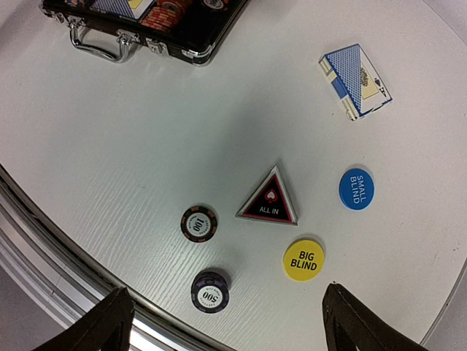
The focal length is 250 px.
Where does the case handle sit laterally compared with the fingertips? Give it in cm. A rough figure will do.
12 to the left
Where does the black triangular marker at pixel (268, 205) sit laterally compared with the fingertips? Give it in cm. A rough figure will do.
5 to the right
Where does the yellow button at pixel (303, 257) sit laterally compared with the fingertips? Give it in cm. A rough figure will do.
9 to the right
Where does the chip at pixel (198, 223) sit laterally compared with the fingertips? Give it in cm. A rough figure will do.
3 to the left
Where does the blue button at pixel (355, 186) sit laterally compared with the fingertips? Give it in cm. A rough figure will do.
16 to the right
how far in front of the tool tip is the blue button at pixel (355, 186), along the approach
Give it in cm. A rough figure will do. Number only.
18
What is the vertical displacement of the case handle from the gripper axis in the end effector's frame? Give it in cm. A rough figure will do.
12 up
What's the along-axis gap between the gripper tips and the case handle? Give it in cm. A rough figure will do. Number only.
24
